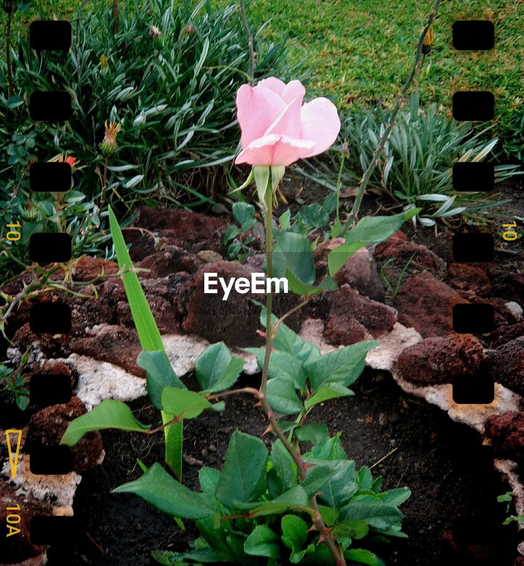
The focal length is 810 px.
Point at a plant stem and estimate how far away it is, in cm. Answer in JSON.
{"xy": [270, 291], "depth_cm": 63.5}
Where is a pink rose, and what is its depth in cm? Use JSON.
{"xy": [282, 123], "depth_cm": 60.0}
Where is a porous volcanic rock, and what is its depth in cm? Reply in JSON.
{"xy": [228, 311], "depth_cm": 83.7}
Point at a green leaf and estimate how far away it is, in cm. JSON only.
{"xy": [135, 292], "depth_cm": 78.3}
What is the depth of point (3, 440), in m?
0.84
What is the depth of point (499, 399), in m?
0.84
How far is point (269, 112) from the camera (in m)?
0.61
